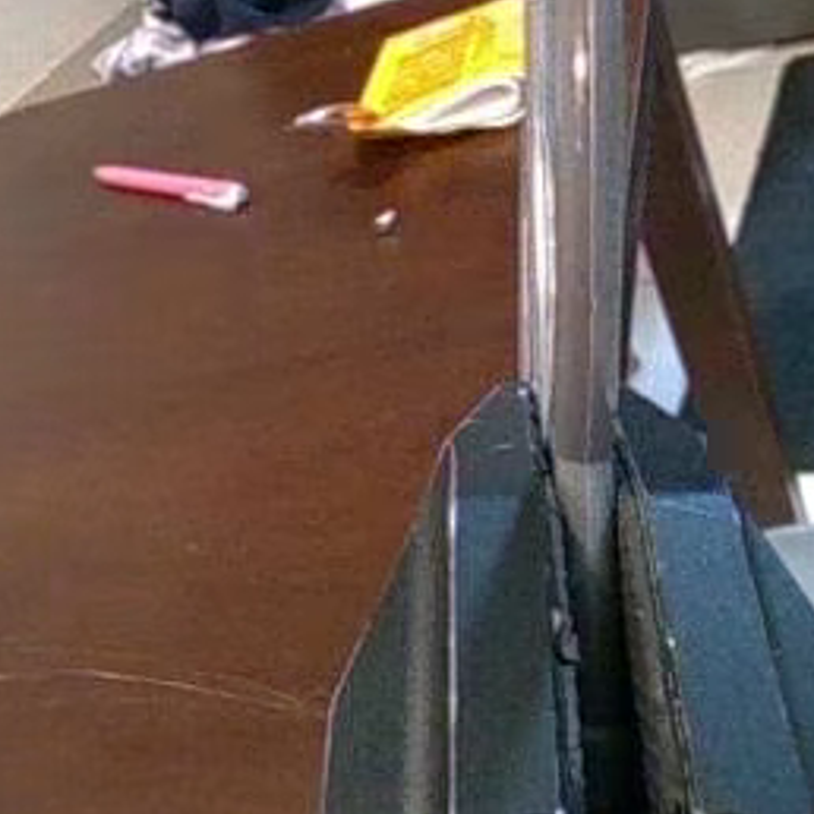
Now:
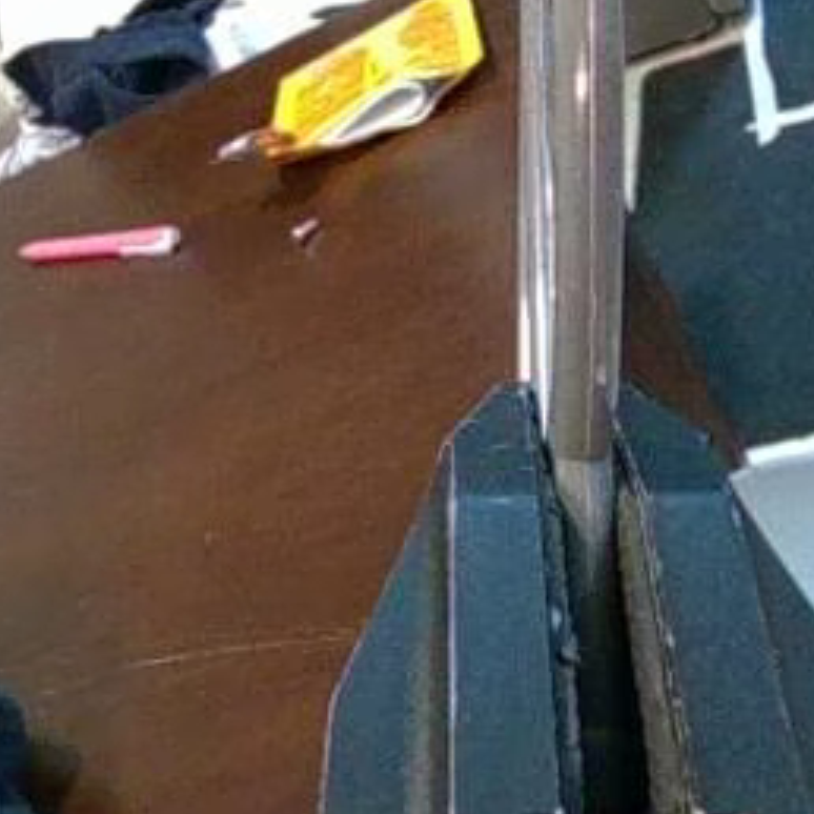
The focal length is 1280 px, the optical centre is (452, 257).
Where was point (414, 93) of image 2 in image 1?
[509, 91]
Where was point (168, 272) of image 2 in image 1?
[231, 230]
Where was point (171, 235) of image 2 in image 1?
[238, 191]
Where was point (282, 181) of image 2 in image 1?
[358, 158]
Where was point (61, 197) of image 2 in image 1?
[150, 116]
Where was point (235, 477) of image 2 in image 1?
[230, 488]
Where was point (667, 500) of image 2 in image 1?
on the gripper
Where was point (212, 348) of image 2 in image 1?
[246, 331]
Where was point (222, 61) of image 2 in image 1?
out of view
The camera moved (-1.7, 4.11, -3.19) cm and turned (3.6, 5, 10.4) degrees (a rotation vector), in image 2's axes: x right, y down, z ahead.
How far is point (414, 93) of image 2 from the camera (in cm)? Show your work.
Match in image 1: (509, 91)
Lens distortion: small
Corrected for the turn = (509, 91) rotated by (-3.6, -5, -10.4) degrees = (374, 174)
Shift in y = 174 - 93 = 81 px
Pixels from centre = 174 - 257 = -83 px
Depth = (focal length · move down - pixels from centre · move ahead) / shift = (1280 · 4.11 - (-83) · (-3.19)) / 81 = (5260.8 - 264.77) / 81 = 4996.03 / 81 = 61.7 cm
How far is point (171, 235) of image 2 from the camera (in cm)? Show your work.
Match in image 1: (238, 191)
Lens distortion: small
Corrected for the turn = (238, 191) rotated by (-3.6, -5, -10.4) degrees = (121, 321)
Shift in y = 321 - 235 = 86 px
Pixels from centre = 321 - 257 = 64 px
Depth = (focal length · move down - pixels from centre · move ahead) / shift = (1280 · 4.11 - 64 · (-3.19)) / 86 = (5260.8 - (-204.16)) / 86 = 5464.96 / 86 = 63.5 cm
